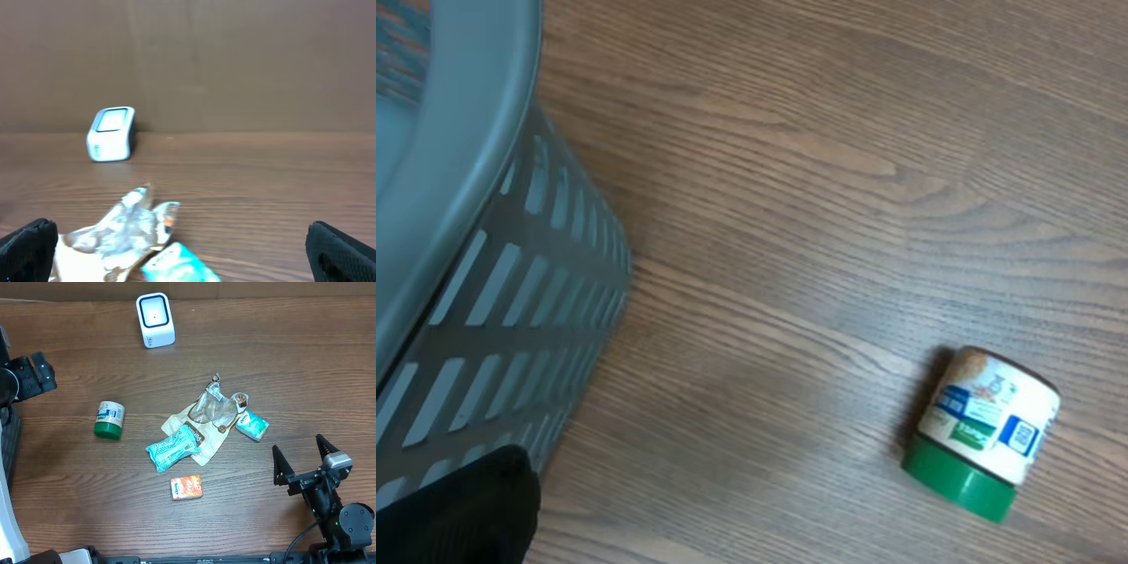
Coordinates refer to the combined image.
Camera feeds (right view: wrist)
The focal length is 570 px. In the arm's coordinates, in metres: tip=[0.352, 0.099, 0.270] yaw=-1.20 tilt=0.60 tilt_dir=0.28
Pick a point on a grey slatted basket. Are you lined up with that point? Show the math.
Grey slatted basket: pixel (403, 230)
Where the gripper would land if it went straight down: (790, 391)
Error right in the picture ≈ -0.072 m
Error up in the picture ≈ 0.042 m
Picture right, in the arm's axes = (cos(yaw), sin(yaw)) = (cos(-1.20), sin(-1.20)) = (0.362, -0.932)
Picture up, in the arm's axes = (-sin(yaw), cos(yaw)) = (0.932, 0.362)
Move = error right × picture right + error up × picture up = -0.072 × (0.362, -0.932) + 0.042 × (0.932, 0.362) = (0.013, 0.082) m
New position = tip + move = (0.352, 0.099) + (0.013, 0.082) = (0.365, 0.181) m
Distance to move = √(0.013² + 0.082²) = 0.083 m
Lined up (within 0.02 m)? 0.083 ≥ 0.02, so no
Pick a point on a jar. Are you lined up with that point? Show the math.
Jar: pixel (985, 429)
Where the gripper would land if it went straight down: (790, 391)
Error right in the picture ≈ 0.104 m
Error up in the picture ≈ -0.016 m
Picture right, in the arm's axes = (cos(yaw), sin(yaw)) = (cos(-1.20), sin(-1.20)) = (0.362, -0.932)
Picture up, in the arm's axes = (-sin(yaw), cos(yaw)) = (0.932, 0.362)
Move = error right × picture right + error up × picture up = 0.104 × (0.362, -0.932) + (-0.016) × (0.932, 0.362) = (0.023, -0.103) m
New position = tip + move = (0.352, 0.099) + (0.023, -0.103) = (0.375, -0.004) m
Distance to move = √(0.023² + (-0.103)²) = 0.106 m
Lined up (within 0.02 m)? 0.106 ≥ 0.02, so no
